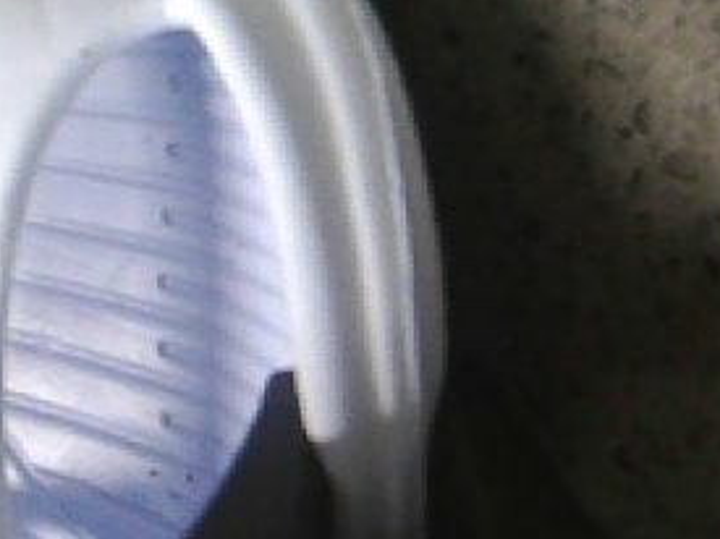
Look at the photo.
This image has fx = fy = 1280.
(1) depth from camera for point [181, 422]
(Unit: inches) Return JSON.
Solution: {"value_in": 6.2}
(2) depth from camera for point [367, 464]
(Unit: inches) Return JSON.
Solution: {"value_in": 3.9}
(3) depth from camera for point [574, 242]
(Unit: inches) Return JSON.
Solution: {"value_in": 4.9}
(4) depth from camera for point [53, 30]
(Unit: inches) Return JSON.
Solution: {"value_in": 5.1}
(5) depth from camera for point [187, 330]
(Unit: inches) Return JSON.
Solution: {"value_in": 6.2}
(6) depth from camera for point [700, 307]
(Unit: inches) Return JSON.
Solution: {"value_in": 4.5}
